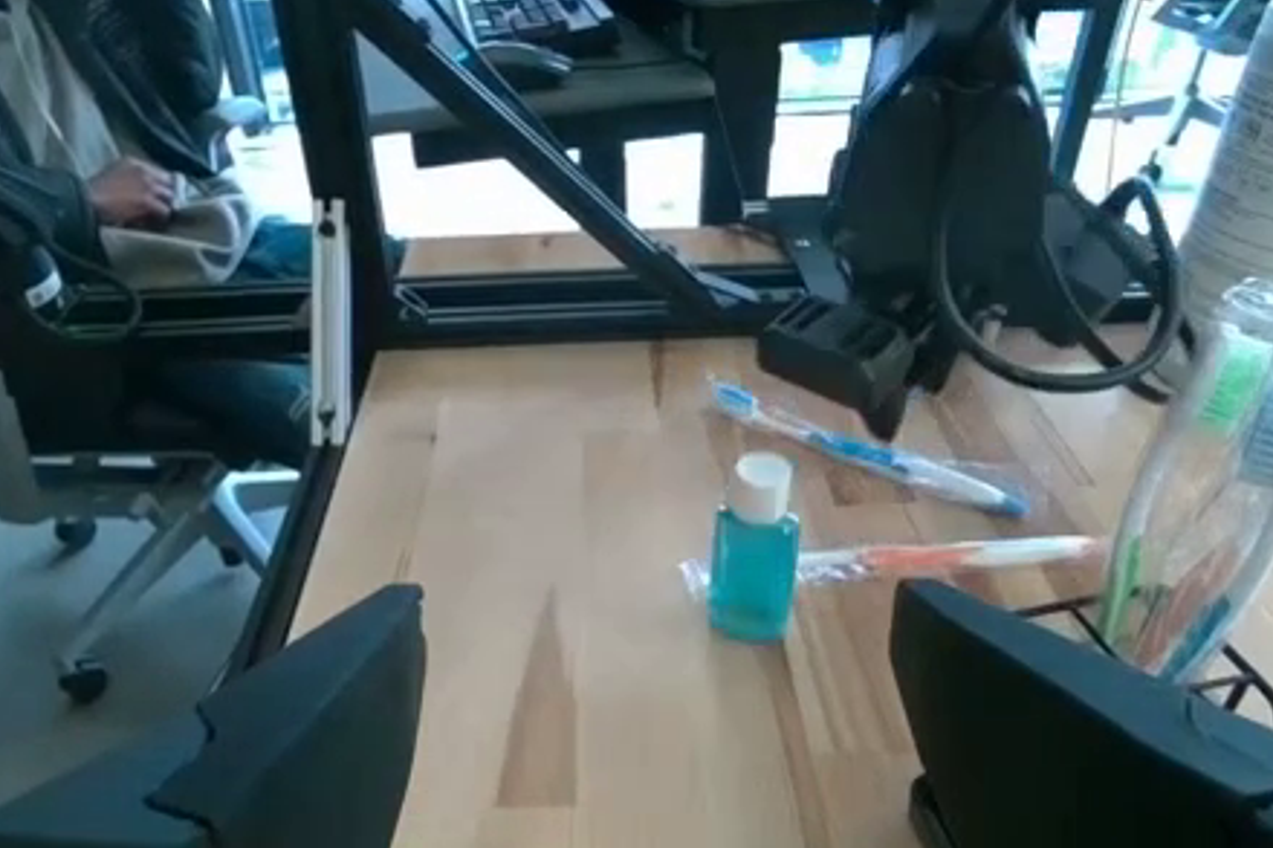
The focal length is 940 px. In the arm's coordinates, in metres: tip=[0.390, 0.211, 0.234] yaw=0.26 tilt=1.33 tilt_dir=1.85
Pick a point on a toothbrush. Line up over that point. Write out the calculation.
Toothbrush: pixel (904, 467)
Going straight down, the gripper lands: below the picture
Offset right in the picture ≈ 0.143 m
Offset up in the picture ≈ 0.340 m
Picture right, in the arm's axes = (cos(yaw), sin(yaw)) = (cos(0.26), sin(0.26)) = (0.966, 0.257)
Picture up, in the arm's axes = (-sin(yaw), cos(yaw)) = (-0.257, 0.966)
Move = offset right × picture right + offset up × picture up = 0.143 × (0.966, 0.257) + 0.340 × (-0.257, 0.966) = (0.051, 0.365) m
New position = tip + move = (0.390, 0.211) + (0.051, 0.365) = (0.441, 0.576) m
Length of the move = √(0.051² + 0.365²) = 0.369 m
Lined up before the move (within 0.02 m)? 0.369 ≥ 0.02, so no
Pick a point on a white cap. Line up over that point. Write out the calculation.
White cap: pixel (762, 470)
Going straight down, the gripper lands: below the picture
Offset right in the picture ≈ 0.047 m
Offset up in the picture ≈ 0.229 m
Picture right, in the arm's axes = (cos(yaw), sin(yaw)) = (cos(0.26), sin(0.26)) = (0.966, 0.257)
Picture up, in the arm's axes = (-sin(yaw), cos(yaw)) = (-0.257, 0.966)
Move = offset right × picture right + offset up × picture up = 0.047 × (0.966, 0.257) + 0.229 × (-0.257, 0.966) = (-0.013, 0.233) m
New position = tip + move = (0.390, 0.211) + (-0.013, 0.233) = (0.377, 0.444) m
Length of the move = √((-0.013)² + 0.233²) = 0.233 m
Lined up before the move (within 0.02 m)? 0.233 ≥ 0.02, so no
